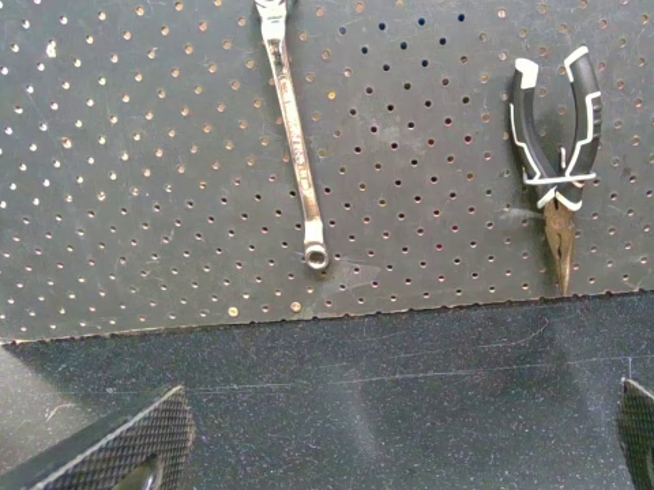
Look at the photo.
Prompt: How far does the pliers @ (545,178) sit from the gripper fingertips?
Response: around 25.3 cm

Prompt: Along the gripper's forward direction, how far do the fingertips have left to the pegboard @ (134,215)?
Response: around 22.5 cm

Prompt: Which way, and how far, should the hand shift sideways to be centered on the pegboard?
Response: left 21.1 cm

